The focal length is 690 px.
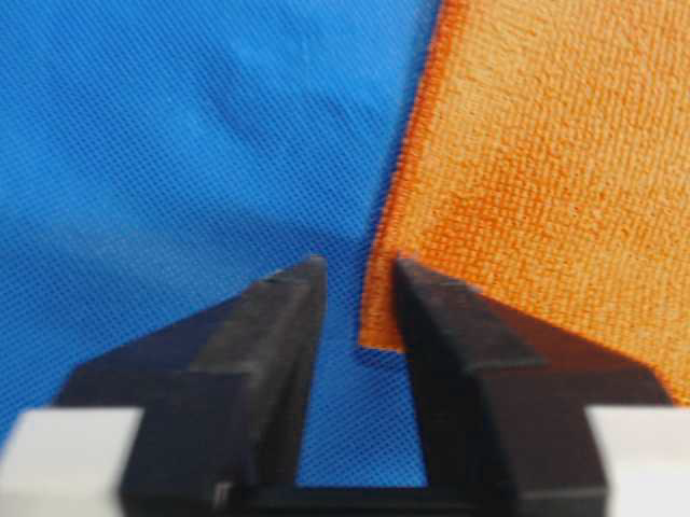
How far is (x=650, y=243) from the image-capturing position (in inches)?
6.78

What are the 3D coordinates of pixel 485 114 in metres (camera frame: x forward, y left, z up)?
(0.173, -0.039, 0.035)

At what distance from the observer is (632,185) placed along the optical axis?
17.3 centimetres

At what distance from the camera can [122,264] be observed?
157 mm

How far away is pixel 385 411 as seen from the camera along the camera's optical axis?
0.533ft

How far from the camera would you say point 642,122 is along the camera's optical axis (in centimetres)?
17.4

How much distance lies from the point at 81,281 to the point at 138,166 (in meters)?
0.029

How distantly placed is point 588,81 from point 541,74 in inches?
0.47

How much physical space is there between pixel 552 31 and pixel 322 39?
61 mm

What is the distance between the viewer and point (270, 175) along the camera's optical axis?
0.161 metres

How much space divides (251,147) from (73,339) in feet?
0.198

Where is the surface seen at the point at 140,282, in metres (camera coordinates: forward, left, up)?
(0.157, 0.044, -0.007)

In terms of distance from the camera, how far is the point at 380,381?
0.162 meters

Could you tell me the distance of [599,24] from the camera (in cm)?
17.5

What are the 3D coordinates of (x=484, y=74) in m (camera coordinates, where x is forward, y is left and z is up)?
(0.174, -0.039, 0.046)

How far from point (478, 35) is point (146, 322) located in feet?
0.357

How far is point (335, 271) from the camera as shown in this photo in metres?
0.164

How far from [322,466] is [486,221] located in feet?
0.237
